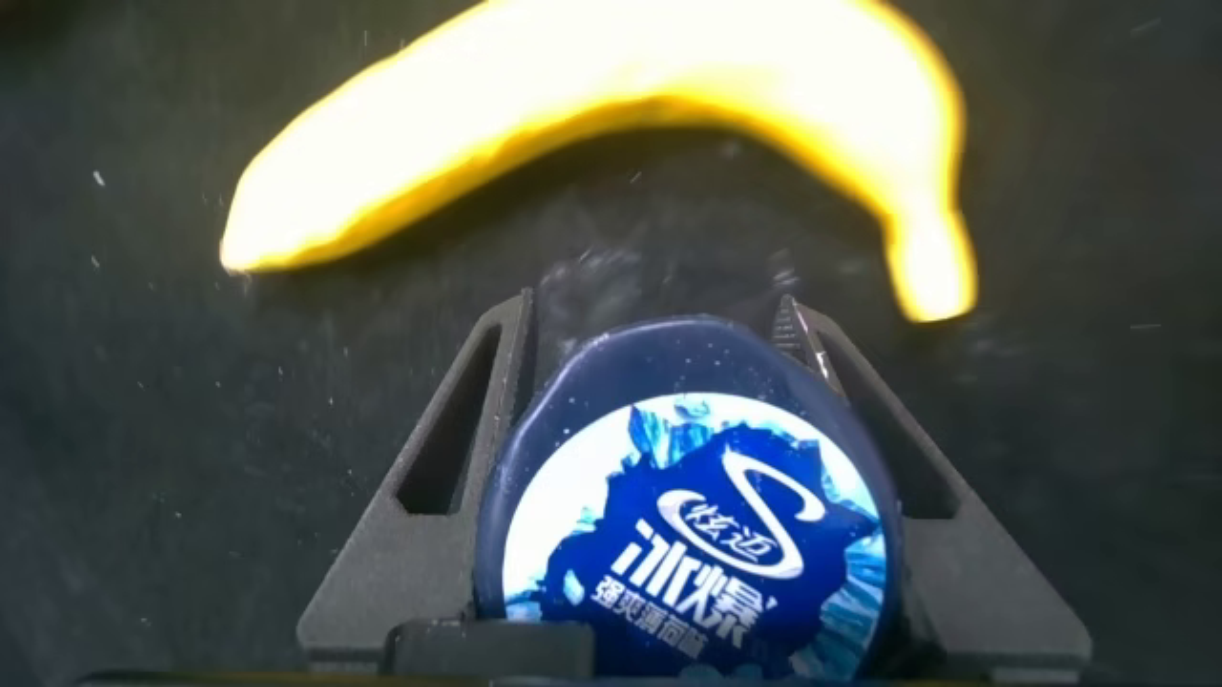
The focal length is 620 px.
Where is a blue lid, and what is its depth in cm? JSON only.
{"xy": [690, 516], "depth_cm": 6.2}
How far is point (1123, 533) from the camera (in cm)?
14.5
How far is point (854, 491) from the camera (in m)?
0.06
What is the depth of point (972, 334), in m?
0.15
